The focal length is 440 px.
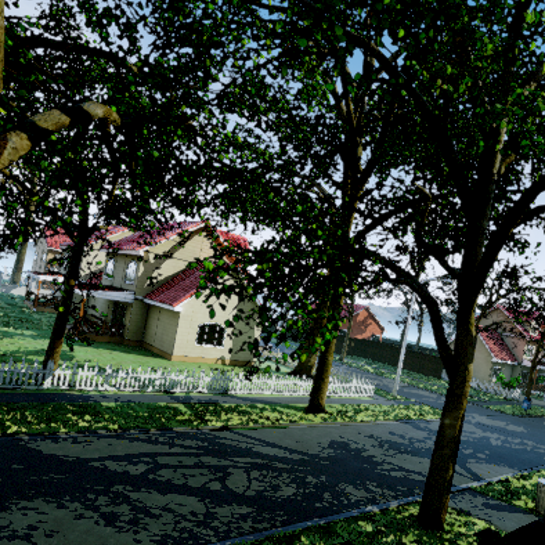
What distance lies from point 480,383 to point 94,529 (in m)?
40.2

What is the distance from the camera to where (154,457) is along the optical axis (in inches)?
489

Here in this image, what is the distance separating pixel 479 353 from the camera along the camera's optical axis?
45057mm

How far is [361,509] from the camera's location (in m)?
10.7

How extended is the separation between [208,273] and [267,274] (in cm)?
164

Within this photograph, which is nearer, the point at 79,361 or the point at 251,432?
the point at 251,432

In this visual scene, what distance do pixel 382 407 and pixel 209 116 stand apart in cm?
1864

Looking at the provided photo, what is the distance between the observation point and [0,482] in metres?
9.92

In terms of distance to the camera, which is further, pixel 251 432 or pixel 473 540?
pixel 251 432

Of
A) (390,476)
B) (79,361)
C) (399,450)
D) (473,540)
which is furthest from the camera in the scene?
(79,361)

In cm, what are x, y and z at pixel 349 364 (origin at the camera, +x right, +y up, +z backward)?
(820, -970, -4495)

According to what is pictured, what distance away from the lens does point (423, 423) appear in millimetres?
22065

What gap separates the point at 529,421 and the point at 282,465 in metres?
24.2

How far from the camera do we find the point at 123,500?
9.72 m

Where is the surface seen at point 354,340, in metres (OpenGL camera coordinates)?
(10.44, -8.60, -53.60)

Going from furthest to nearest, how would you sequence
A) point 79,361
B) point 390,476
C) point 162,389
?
point 79,361, point 162,389, point 390,476

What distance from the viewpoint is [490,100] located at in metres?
19.0

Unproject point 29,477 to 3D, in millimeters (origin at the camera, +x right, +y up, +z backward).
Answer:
(-5287, -4607, -10272)

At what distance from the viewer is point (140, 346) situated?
104 feet

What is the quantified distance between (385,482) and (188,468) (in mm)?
5920

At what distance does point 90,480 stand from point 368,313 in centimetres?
5942

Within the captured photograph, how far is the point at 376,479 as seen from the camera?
42.4 ft
